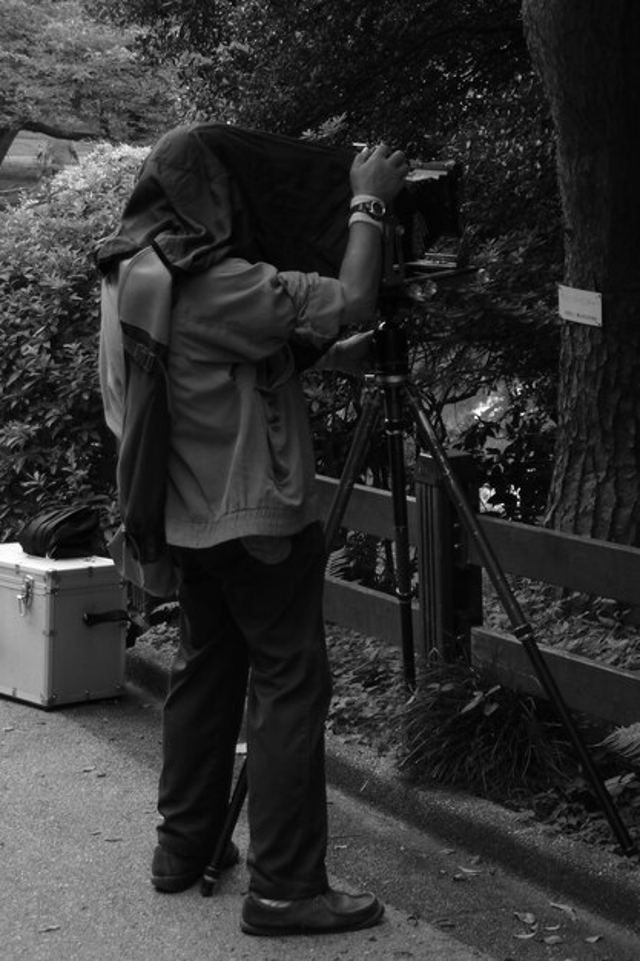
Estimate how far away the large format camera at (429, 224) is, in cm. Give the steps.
Opposite edges: (418, 164), (418, 300)
True span ≈ 38.4 cm
Apparent span = 300 - 164 = 136 px
Focal length ≈ 2580 px
Depth = focal length * true span / apparent span = 2580 * 38.4 / 136 = 728.5 cm
